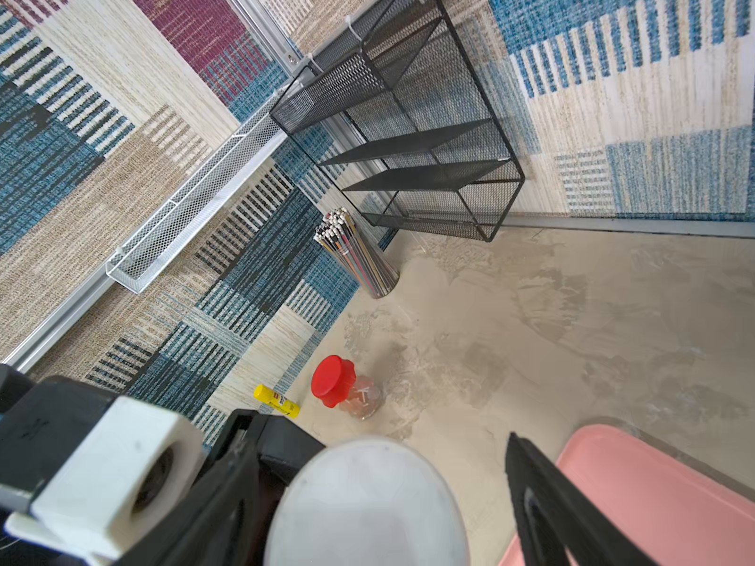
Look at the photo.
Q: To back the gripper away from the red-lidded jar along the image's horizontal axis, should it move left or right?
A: right
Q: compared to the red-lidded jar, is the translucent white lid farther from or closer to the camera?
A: closer
